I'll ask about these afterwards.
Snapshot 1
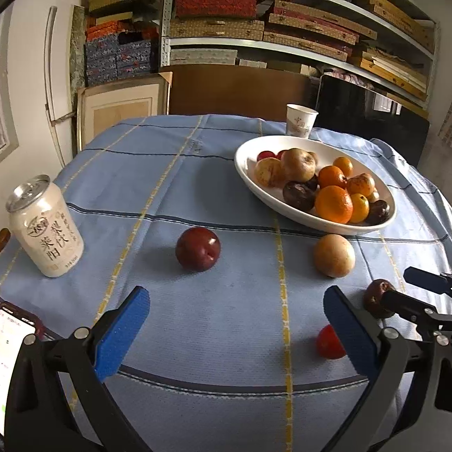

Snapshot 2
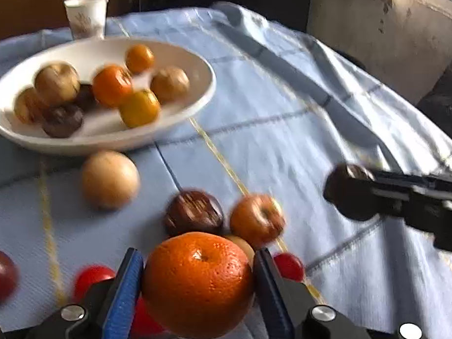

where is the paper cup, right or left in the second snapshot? left
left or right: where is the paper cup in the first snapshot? right
